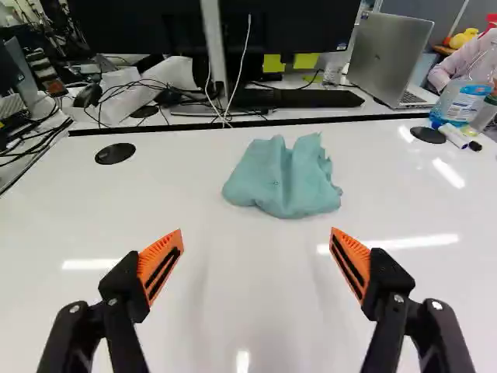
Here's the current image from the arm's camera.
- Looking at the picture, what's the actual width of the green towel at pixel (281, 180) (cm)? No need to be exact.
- 21 centimetres.
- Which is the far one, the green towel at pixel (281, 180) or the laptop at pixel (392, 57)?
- The laptop.
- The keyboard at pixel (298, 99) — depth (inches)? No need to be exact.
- 24 inches.
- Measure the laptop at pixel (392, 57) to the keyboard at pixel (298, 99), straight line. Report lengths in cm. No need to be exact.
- 31 centimetres.
